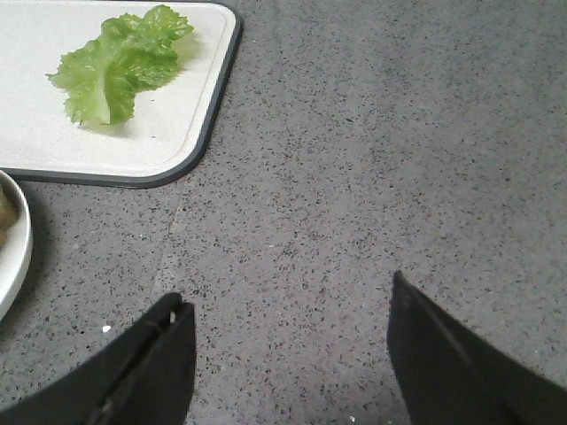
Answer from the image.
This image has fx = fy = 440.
Operator: Give the two-axis move, ignoring depth, that centers the gripper on the lettuce seen at column 130, row 59. Use centimetres.
Robot: 13.8 to the left / 5.3 up
Operator: From the wrist camera view, how far is the plate seen at column 16, row 248 from the fingertips in centimetres? Number only.
Robot: 25.5
Operator: What is the depth gap between the gripper fingertips and the lettuce seen at column 130, row 59, along the approach direction only in centimetres? Number only.
Robot: 31.0
